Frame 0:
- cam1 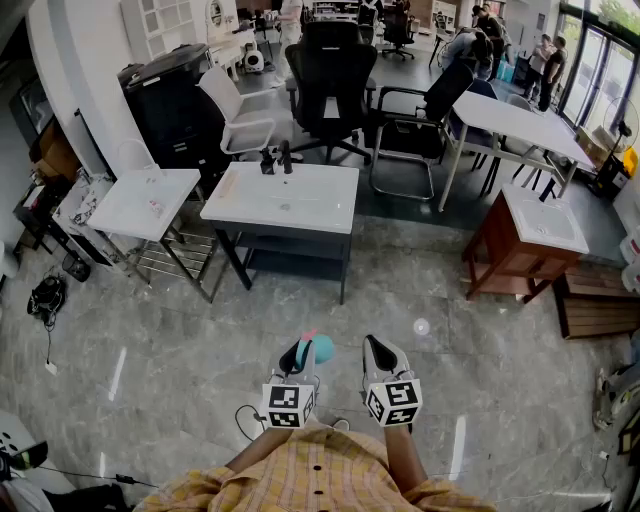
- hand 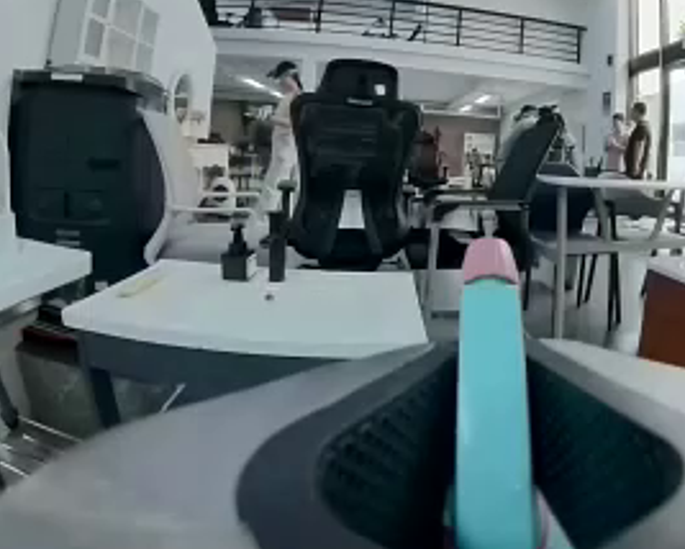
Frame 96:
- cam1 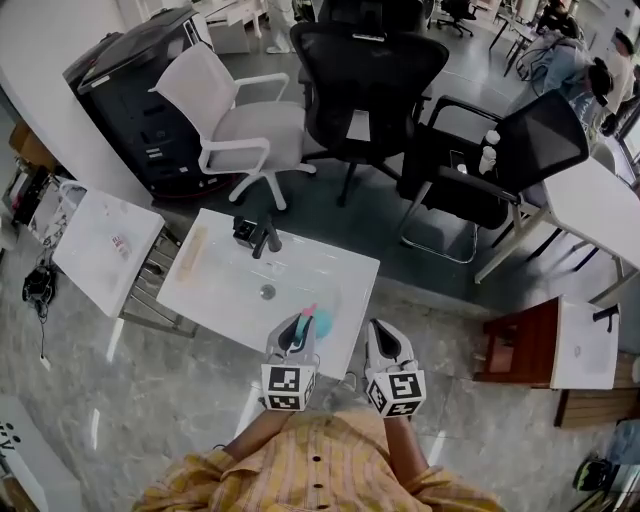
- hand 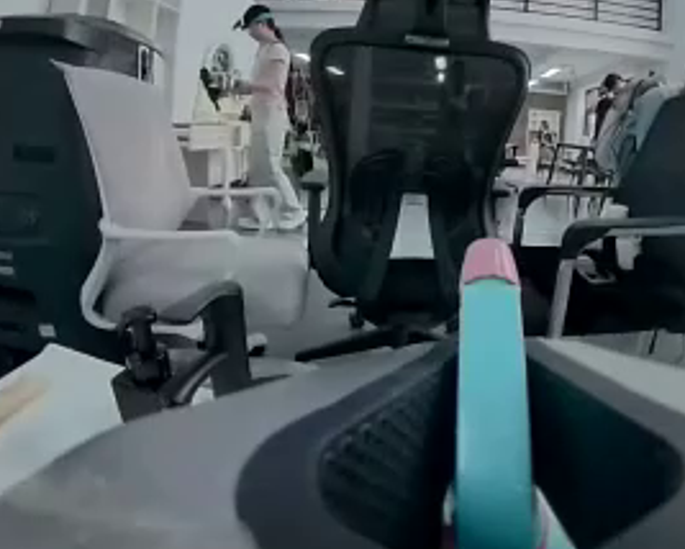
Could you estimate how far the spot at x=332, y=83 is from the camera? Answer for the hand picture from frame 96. Roughly 0.80 meters.
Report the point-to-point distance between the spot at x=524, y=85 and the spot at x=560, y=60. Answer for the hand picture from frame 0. The distance is about 0.79 meters.
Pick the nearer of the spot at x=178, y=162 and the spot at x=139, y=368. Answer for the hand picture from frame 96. The nearer one is the spot at x=139, y=368.
